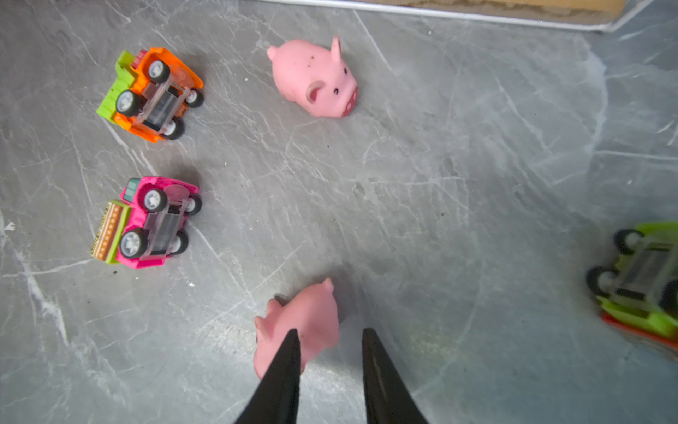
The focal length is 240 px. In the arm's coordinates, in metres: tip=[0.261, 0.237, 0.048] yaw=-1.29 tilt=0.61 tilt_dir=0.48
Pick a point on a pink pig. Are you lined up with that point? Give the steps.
Pink pig: pixel (311, 315)
Spot straight below the gripper: (334, 320)
Error right in the image ~ -0.010 m
Error up in the image ~ 0.004 m
Image right, in the arm's axes = (cos(yaw), sin(yaw)) = (cos(-1.29), sin(-1.29)) = (0.277, -0.961)
Image up, in the arm's axes = (-sin(yaw), cos(yaw)) = (0.961, 0.277)
Move = error right * image right + error up * image up = -0.010 * (0.277, -0.961) + 0.004 * (0.961, 0.277) = (0.001, 0.011) m
Goal = tip + move = (0.261, 0.237) + (0.001, 0.011) = (0.262, 0.248) m
Length of the move = sqrt(0.001**2 + 0.011**2) = 0.011 m
Lined up (within 0.02 m)? 0.011 < 0.02, so yes
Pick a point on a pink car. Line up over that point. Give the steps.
Pink car: pixel (147, 222)
Spot straight below the gripper: (334, 320)
Error right in the image ~ -0.092 m
Error up in the image ~ 0.046 m
Image right, in the arm's axes = (cos(yaw), sin(yaw)) = (cos(-1.29), sin(-1.29)) = (0.277, -0.961)
Image up, in the arm's axes = (-sin(yaw), cos(yaw)) = (0.961, 0.277)
Move = error right * image right + error up * image up = -0.092 * (0.277, -0.961) + 0.046 * (0.961, 0.277) = (0.019, 0.101) m
Goal = tip + move = (0.261, 0.237) + (0.019, 0.101) = (0.280, 0.338) m
Length of the move = sqrt(0.019**2 + 0.101**2) = 0.103 m
Lined up before moving (within 0.02 m)? 0.103 >= 0.02, so no
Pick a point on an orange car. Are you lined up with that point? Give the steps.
Orange car: pixel (150, 94)
Spot straight below the gripper: (334, 320)
Error right in the image ~ -0.098 m
Error up in the image ~ 0.112 m
Image right, in the arm's axes = (cos(yaw), sin(yaw)) = (cos(-1.29), sin(-1.29)) = (0.277, -0.961)
Image up, in the arm's axes = (-sin(yaw), cos(yaw)) = (0.961, 0.277)
Move = error right * image right + error up * image up = -0.098 * (0.277, -0.961) + 0.112 * (0.961, 0.277) = (0.080, 0.125) m
Goal = tip + move = (0.261, 0.237) + (0.080, 0.125) = (0.341, 0.362) m
Length of the move = sqrt(0.080**2 + 0.125**2) = 0.148 m
Lined up (within 0.02 m)? 0.148 >= 0.02, so no
